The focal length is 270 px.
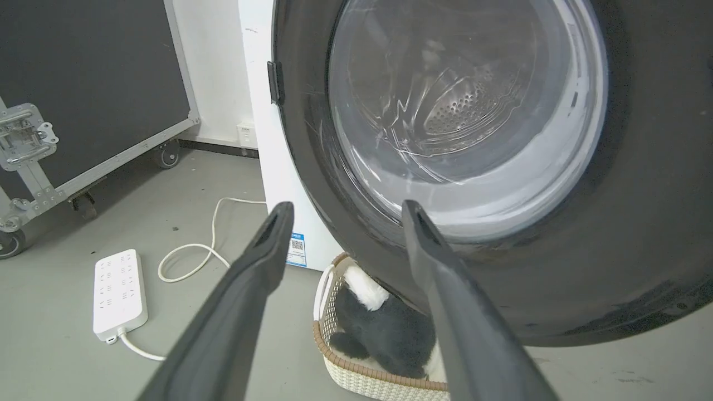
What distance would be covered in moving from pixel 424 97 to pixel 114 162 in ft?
3.131

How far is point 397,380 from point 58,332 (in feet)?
2.334

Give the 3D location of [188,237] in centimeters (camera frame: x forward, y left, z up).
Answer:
(79.0, 48.6, -12.8)

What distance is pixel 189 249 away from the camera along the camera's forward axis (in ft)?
2.457

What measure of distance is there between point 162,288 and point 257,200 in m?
0.387

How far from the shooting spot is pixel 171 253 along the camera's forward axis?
2.304 ft

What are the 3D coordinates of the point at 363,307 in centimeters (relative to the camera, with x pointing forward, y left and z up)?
(49.5, -1.7, -20.8)

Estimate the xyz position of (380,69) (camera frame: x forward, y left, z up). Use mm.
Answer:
(409, -40, 189)

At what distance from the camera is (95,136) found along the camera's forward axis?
75.8 cm

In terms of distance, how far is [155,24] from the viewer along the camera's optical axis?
86.3 centimetres

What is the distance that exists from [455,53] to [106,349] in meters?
0.833

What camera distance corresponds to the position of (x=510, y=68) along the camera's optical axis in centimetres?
37.7

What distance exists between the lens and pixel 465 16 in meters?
0.347

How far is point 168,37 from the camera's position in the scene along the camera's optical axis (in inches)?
36.43

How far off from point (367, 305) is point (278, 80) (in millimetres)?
401

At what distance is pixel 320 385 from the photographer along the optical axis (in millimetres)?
481

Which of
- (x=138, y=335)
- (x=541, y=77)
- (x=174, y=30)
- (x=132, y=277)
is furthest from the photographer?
(x=174, y=30)

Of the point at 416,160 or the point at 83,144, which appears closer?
the point at 416,160

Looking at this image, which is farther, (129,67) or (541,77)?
(129,67)

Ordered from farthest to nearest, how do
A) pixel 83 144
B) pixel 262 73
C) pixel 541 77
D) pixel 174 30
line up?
pixel 174 30 > pixel 83 144 > pixel 262 73 > pixel 541 77

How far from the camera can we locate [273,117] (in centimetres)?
45.9

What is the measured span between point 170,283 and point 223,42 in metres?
0.822

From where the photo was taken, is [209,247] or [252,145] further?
[252,145]
